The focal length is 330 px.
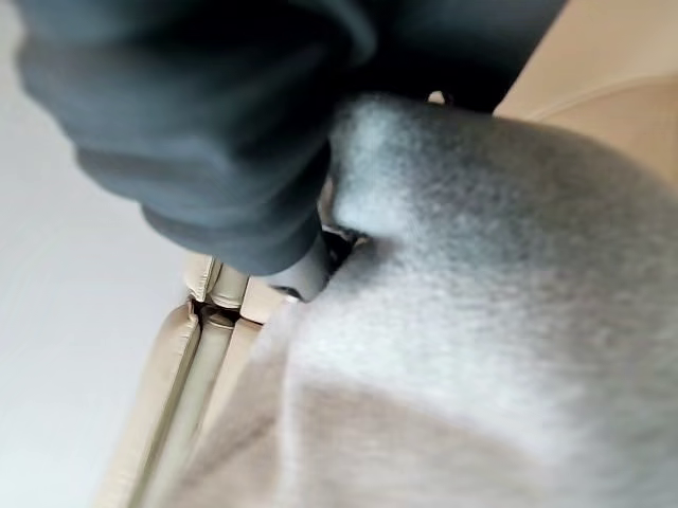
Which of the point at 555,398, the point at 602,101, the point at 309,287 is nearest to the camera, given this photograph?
the point at 555,398

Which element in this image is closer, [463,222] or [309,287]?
[463,222]

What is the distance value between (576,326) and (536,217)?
25 mm

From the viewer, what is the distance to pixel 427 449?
3.28 inches

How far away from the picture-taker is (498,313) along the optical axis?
0.249ft

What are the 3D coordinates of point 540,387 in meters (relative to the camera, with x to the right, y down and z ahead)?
(0.047, 0.026, 0.073)

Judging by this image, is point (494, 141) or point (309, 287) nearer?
point (494, 141)

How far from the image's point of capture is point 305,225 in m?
0.08

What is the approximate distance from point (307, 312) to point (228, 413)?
0.05 meters

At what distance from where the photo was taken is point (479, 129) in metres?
0.08

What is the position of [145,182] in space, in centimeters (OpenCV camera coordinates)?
(-2.8, -1.4, 5.2)

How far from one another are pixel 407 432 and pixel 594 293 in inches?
2.10

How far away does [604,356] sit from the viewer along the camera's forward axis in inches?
2.78

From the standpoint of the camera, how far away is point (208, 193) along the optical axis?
54 millimetres

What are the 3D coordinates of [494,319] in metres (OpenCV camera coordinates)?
(0.038, 0.011, 0.076)

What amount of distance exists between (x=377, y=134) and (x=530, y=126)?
1.50 inches

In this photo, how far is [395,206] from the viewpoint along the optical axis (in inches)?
3.15

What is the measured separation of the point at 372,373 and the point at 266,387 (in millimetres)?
39

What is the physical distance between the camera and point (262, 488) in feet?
0.34

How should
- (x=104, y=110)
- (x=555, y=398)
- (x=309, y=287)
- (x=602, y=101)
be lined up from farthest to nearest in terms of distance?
(x=602, y=101) > (x=309, y=287) > (x=555, y=398) > (x=104, y=110)

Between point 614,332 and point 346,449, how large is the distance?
0.225 feet

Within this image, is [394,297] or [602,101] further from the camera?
[602,101]

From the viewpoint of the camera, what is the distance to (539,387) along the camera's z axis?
0.07m
